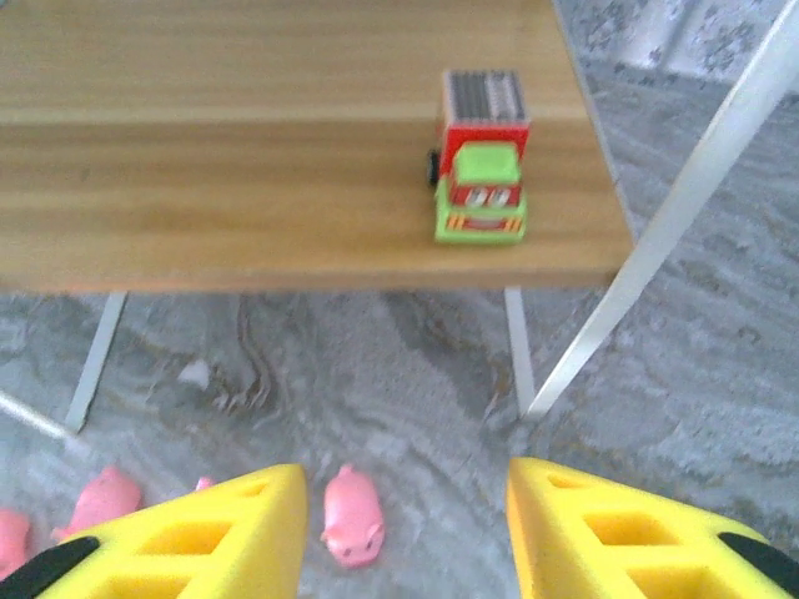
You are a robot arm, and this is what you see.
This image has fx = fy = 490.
> If the pink pig at (353, 514) were slid straight toward the truck at (481, 157), would it move right or left across the image?
Right
> If something were placed exactly halfway between the pink pig at (353, 514) and the truck at (481, 157), would it appear to the right of the pink pig at (353, 514)?
Yes
> A scan reads the image's pixels row by row starting from the bottom. Which does it reach first, the pink pig at (353, 514) or the truck at (481, 157)?
The pink pig
> If a function returns true when its first argument is nearer the camera, does `check(the truck at (481, 157), the pink pig at (353, 514))` return true?
Yes
